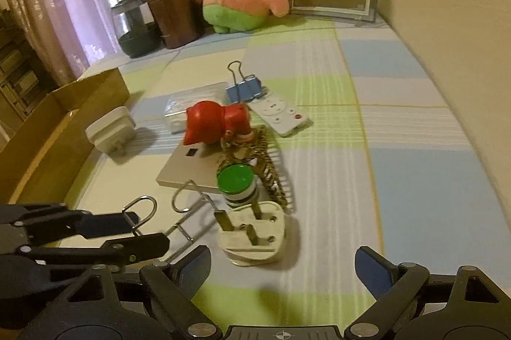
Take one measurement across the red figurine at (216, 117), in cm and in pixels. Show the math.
Physical span ≈ 4.0 cm
Edges: (215, 102), (218, 141)
Span in the image = √((218 - 215)² + (141 - 102)²) = 39 px
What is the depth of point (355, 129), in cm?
28.2
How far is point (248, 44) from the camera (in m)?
0.492
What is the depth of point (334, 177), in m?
0.244
